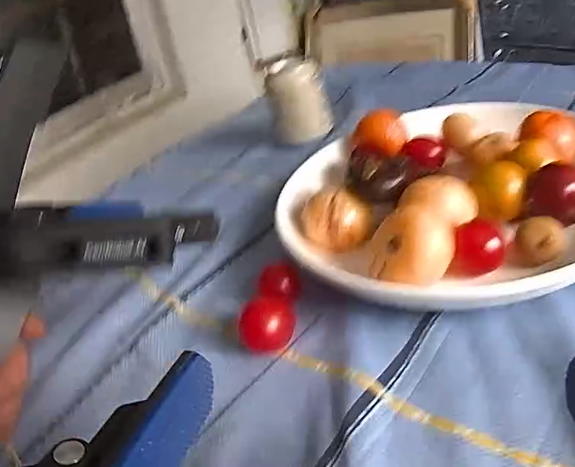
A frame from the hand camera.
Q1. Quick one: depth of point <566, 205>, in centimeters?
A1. In camera coordinates, point <566, 205> has a depth of 23.8 centimeters.

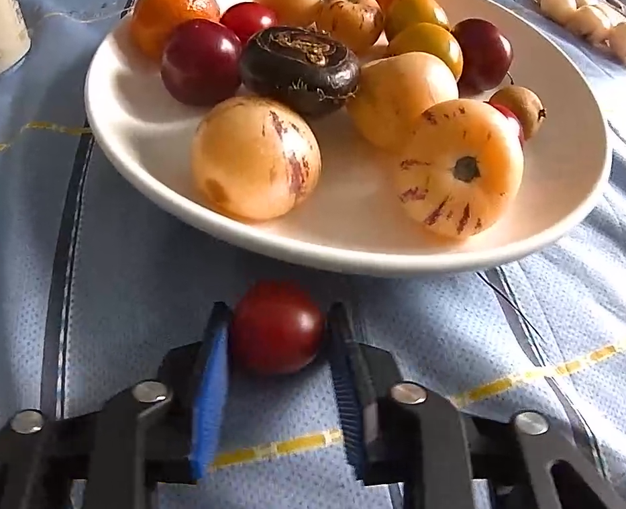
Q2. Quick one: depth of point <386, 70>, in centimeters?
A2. In camera coordinates, point <386, 70> has a depth of 14.1 centimeters.

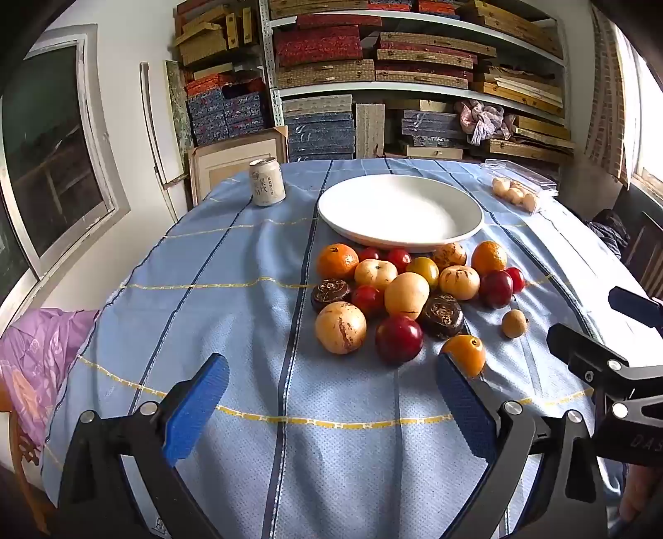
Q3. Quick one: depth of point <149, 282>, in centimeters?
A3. In camera coordinates, point <149, 282> has a depth of 32.8 centimeters.

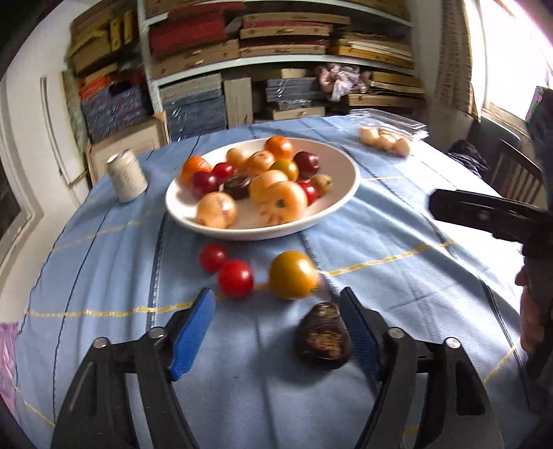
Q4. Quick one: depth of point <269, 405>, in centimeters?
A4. In camera coordinates, point <269, 405> has a depth of 10.7 centimeters.

